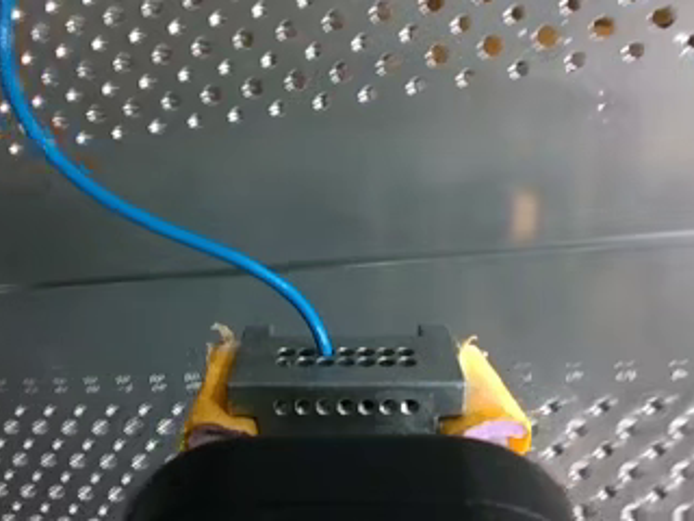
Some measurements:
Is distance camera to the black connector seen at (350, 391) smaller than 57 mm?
No.

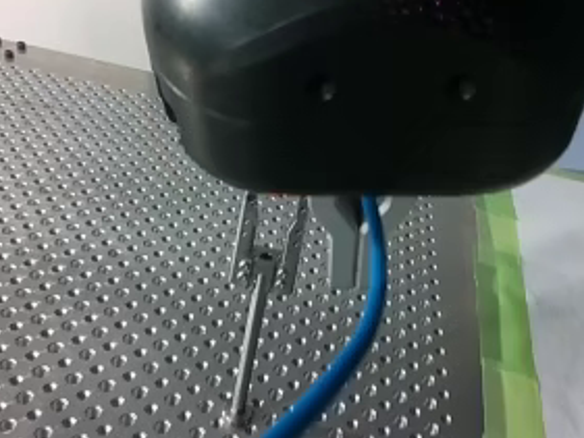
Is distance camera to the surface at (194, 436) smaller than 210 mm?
No.

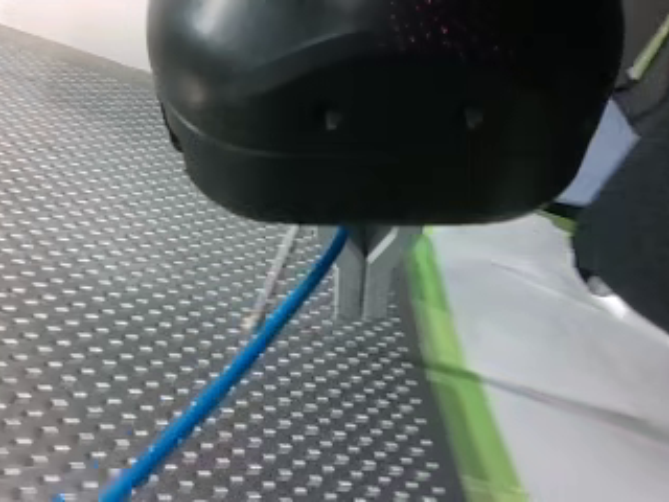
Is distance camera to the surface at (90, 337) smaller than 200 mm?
No.

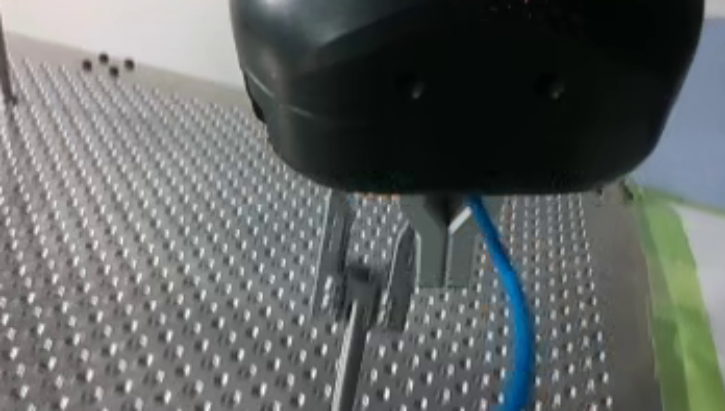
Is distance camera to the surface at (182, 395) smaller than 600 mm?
Yes.

